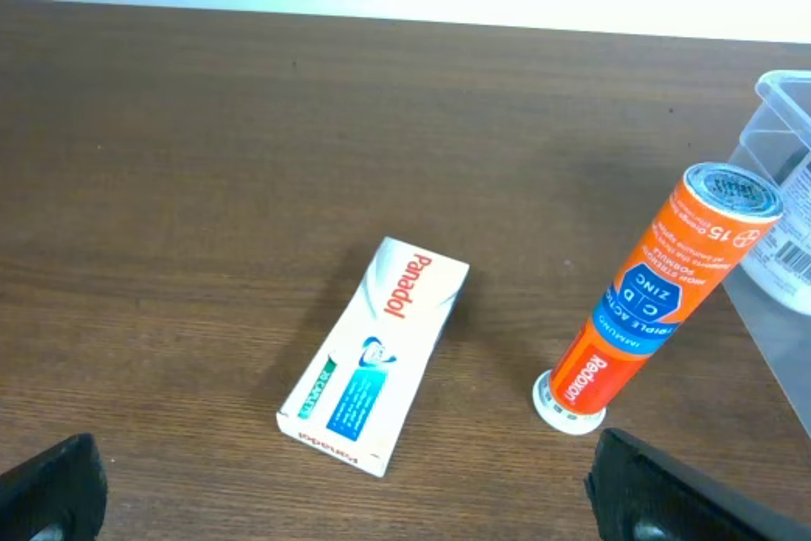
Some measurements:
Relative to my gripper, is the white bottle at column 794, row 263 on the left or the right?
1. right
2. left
1.

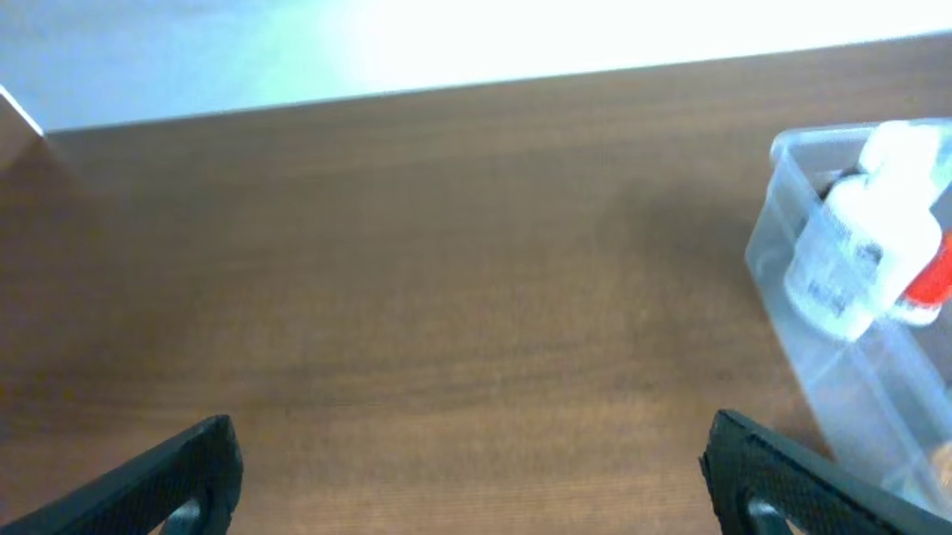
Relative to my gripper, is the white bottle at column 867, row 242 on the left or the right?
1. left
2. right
2.

